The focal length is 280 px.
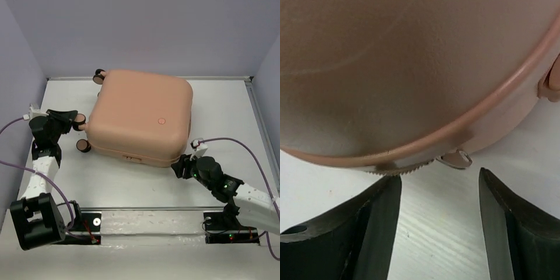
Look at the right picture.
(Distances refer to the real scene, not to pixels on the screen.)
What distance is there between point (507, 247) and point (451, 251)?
146 mm

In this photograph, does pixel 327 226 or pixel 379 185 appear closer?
pixel 327 226

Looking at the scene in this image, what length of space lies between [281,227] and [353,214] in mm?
234

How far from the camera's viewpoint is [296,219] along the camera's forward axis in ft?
0.928

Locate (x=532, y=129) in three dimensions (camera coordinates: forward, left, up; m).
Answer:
(0.205, -0.084, 0.008)

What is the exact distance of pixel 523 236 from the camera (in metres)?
0.066

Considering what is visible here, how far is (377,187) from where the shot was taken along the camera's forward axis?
0.395ft

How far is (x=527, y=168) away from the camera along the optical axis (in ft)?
0.658

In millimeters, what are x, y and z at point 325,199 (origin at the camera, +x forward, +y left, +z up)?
(274, 88, -56)

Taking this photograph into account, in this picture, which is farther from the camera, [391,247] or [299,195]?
[299,195]

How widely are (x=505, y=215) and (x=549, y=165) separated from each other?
0.420ft

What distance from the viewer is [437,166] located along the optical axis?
0.756ft

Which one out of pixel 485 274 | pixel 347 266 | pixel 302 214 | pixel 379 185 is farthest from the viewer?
pixel 302 214

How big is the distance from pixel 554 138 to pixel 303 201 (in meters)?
0.235

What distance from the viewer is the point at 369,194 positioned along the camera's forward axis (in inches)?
4.41

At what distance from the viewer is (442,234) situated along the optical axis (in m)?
0.218

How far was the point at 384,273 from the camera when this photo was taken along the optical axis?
11.4 cm

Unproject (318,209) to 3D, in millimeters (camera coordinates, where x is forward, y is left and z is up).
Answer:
(275, 95, -65)

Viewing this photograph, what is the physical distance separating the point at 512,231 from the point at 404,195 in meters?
0.170

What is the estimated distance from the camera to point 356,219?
0.088m

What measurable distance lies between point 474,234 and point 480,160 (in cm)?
5.6

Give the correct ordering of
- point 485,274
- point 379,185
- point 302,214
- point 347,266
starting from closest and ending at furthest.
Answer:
point 347,266 < point 379,185 < point 485,274 < point 302,214
